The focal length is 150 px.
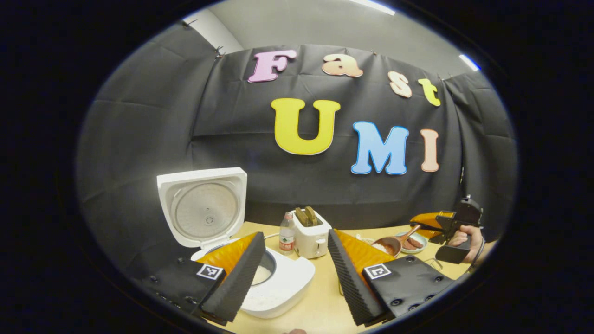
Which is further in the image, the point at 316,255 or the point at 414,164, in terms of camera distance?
the point at 414,164

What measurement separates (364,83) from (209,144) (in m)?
1.025

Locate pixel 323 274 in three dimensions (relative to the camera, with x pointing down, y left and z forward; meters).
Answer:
(0.478, -0.107, 0.447)

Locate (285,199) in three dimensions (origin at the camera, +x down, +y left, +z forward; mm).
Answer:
(185, 62, 801)

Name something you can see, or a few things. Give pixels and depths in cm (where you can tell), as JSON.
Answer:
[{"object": "white toaster", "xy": [312, 236], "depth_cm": 52.4}, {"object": "white rice cooker", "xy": [278, 287]}, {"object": "wooden spoon", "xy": [393, 243]}, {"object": "water bottle", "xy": [287, 239]}]

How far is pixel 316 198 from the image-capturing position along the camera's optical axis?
79.5 centimetres

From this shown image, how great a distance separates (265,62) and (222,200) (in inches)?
37.23

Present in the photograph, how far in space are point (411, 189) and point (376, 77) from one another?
33.04 inches

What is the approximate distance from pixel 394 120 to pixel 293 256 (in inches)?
38.86

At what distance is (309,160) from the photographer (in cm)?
76.8

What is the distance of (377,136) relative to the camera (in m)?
0.713

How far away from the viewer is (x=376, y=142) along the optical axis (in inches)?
28.22

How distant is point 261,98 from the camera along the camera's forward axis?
730 mm

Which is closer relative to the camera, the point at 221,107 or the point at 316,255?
the point at 316,255

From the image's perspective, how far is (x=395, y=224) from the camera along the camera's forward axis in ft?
2.539

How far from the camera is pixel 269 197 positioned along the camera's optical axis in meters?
0.802

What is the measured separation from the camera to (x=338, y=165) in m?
0.767
